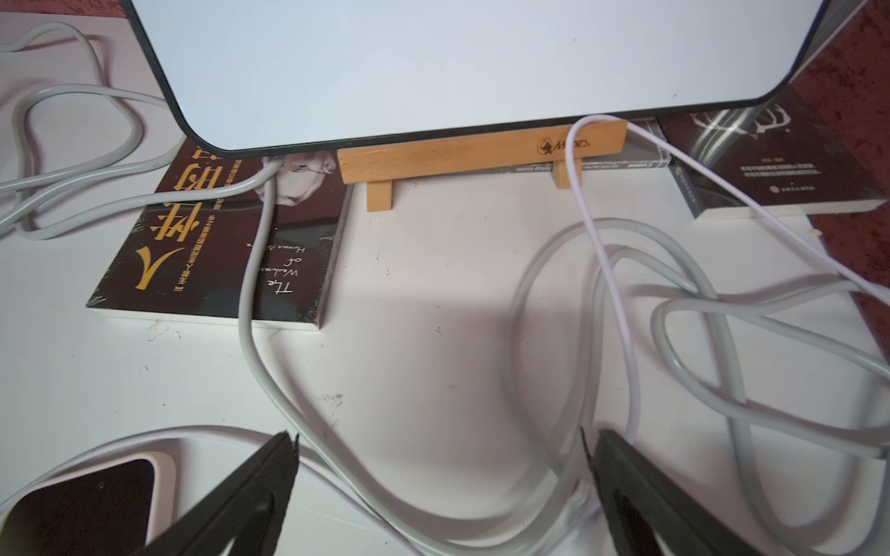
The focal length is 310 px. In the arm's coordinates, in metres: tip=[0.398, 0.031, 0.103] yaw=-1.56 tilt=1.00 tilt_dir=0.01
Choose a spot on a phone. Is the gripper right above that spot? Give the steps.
Phone: at (100, 510)
Spot straight below the gripper: (441, 459)
Error right in the picture ≈ -0.164 m
Error up in the picture ≈ -0.021 m
Picture right, in the arm's axes = (cos(yaw), sin(yaw)) = (cos(-1.56), sin(-1.56)) = (0.011, -1.000)
Picture up, in the arm's axes = (-sin(yaw), cos(yaw)) = (1.000, 0.011)
Move = error right × picture right + error up × picture up = -0.164 × (0.011, -1.000) + (-0.021) × (1.000, 0.011) = (-0.023, 0.164) m
Goal = tip + move = (0.398, 0.031) + (-0.023, 0.164) = (0.375, 0.195) m
Distance to move = √((-0.023)² + 0.164²) = 0.166 m
Lined up (within 0.02 m)? 0.166 ≥ 0.02, so no
